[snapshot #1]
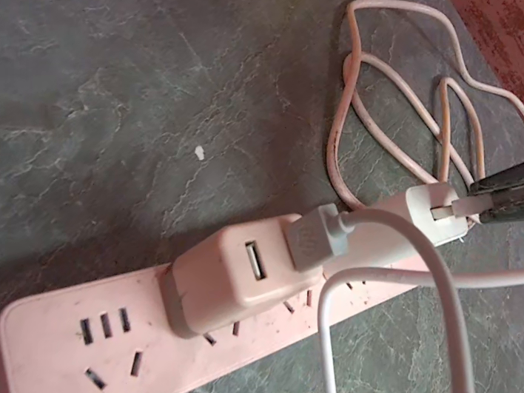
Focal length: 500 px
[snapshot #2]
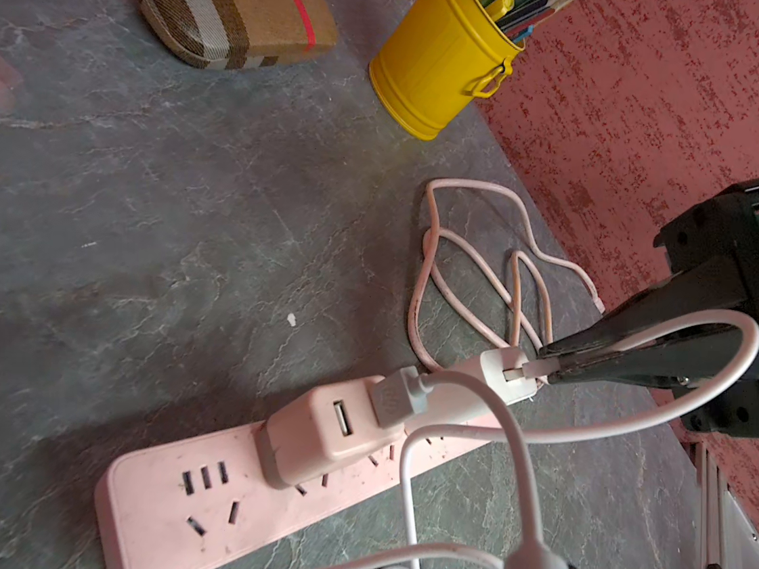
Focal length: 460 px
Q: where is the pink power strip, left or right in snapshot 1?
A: left
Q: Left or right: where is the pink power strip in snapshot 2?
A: left
